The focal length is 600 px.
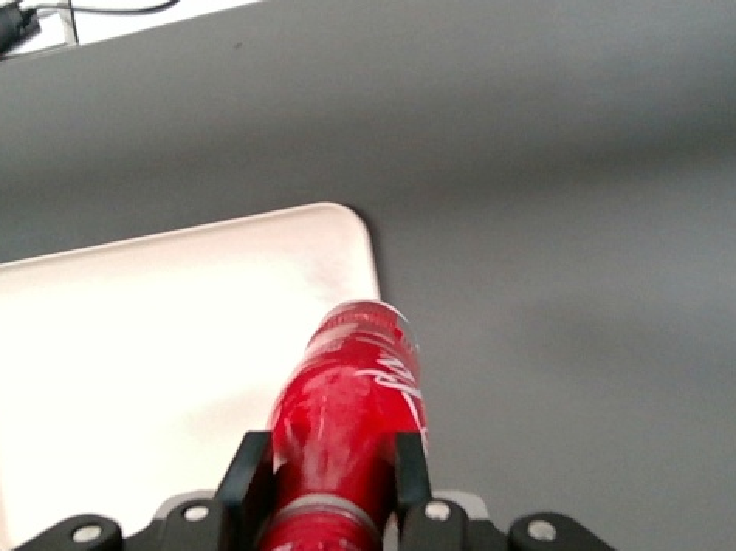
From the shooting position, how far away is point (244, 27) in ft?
1.548

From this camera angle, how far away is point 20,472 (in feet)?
1.627

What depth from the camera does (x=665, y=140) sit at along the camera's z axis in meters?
0.447

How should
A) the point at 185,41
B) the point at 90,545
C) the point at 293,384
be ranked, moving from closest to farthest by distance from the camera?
the point at 90,545
the point at 293,384
the point at 185,41

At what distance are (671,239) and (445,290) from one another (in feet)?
0.570

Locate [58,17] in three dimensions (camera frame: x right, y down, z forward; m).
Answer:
(-0.259, -0.216, 0.486)

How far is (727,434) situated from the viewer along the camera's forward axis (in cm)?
45.1

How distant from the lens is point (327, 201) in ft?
1.540

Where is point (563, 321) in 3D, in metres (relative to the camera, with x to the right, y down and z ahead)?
(0.149, 0.035, 0.457)

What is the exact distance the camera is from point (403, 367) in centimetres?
19.4

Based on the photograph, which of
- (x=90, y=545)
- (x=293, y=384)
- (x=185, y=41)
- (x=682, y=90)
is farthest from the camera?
(x=185, y=41)

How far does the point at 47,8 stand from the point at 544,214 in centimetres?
44.1

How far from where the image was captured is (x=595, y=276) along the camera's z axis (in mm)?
454

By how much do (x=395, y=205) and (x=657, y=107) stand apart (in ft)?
0.690

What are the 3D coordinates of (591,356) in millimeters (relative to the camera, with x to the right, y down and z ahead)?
(170, 62, 457)

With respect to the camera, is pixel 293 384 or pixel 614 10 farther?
pixel 614 10

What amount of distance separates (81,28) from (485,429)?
0.463 metres

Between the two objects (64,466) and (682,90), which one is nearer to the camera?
(682,90)

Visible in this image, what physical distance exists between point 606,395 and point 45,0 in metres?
0.555

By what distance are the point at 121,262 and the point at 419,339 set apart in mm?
249

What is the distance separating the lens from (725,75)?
17.38 inches

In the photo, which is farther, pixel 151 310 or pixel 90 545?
pixel 151 310

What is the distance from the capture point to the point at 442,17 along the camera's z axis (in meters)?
0.458
